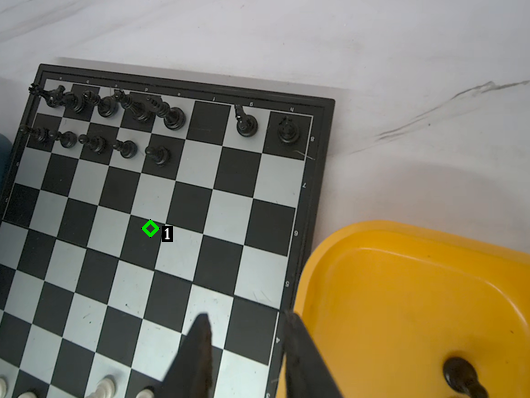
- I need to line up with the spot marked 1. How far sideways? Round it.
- Left: 8 centimetres
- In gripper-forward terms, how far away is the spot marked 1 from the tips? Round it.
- 15 centimetres
